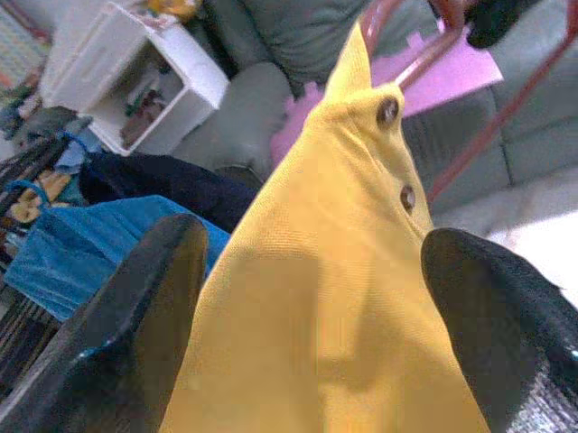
(1) Which has the larger distance to the camera, the point at <180, 82> or the point at <485, 230>?
Solution: point at <180, 82>
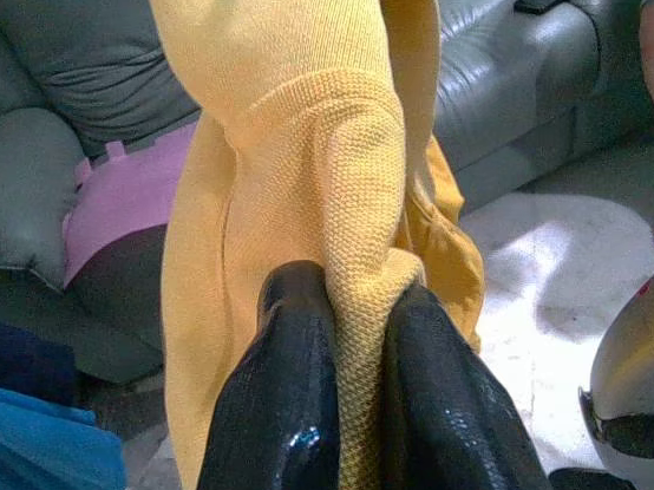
(2) Which has the larger distance to the camera, the point at <523, 242> or the point at <322, 60>?
Solution: point at <523, 242>
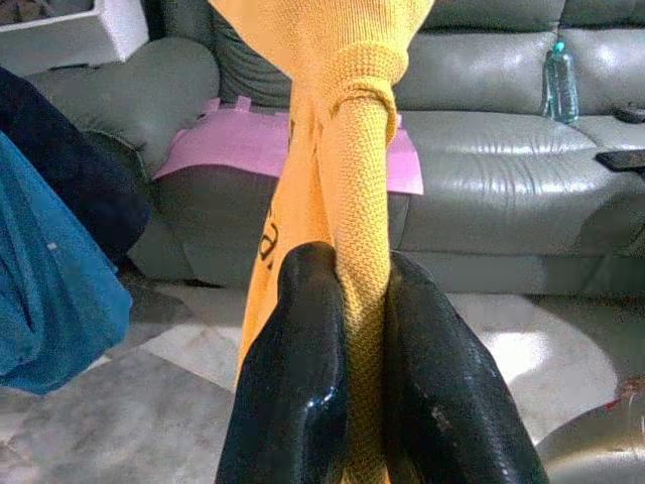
(3) Which has the larger distance to the camera, the point at <357, 251> or the point at <196, 222>?
Solution: point at <196, 222>
